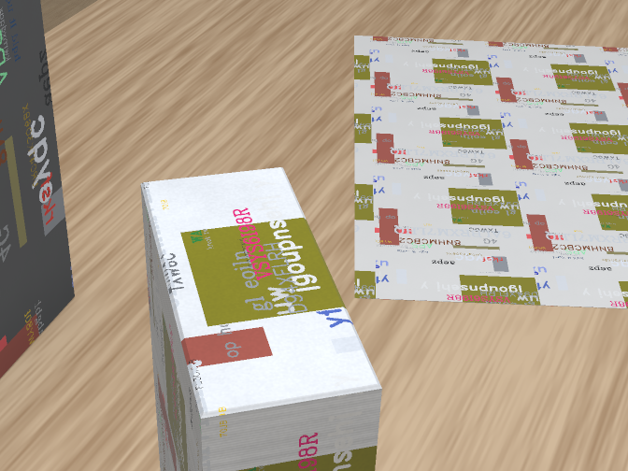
Q: What's the extra depth of the spot at pixel [78, 278] beyond the spot at pixel [242, 260]?
A: I'd say 29.8cm.
Q: delta depth the spot at pixel [503, 292] vs the spot at pixel [291, 283]?
A: The spot at pixel [503, 292] is 30.4cm farther back.
Q: What's the distance from my viewpoint to the spot at pixel [454, 371]?
A: 51.4cm, roughly.
Q: From where this photo was taken, how far away is the spot at pixel [550, 342]?
A: It's about 53.3cm away.
Q: Camera distance of the spot at pixel [155, 193]?
A: Maybe 28.7cm.
Q: Length of the straight line joining the spot at pixel [242, 260] and the spot at pixel [78, 278]?
A: Estimated: 31.4cm.
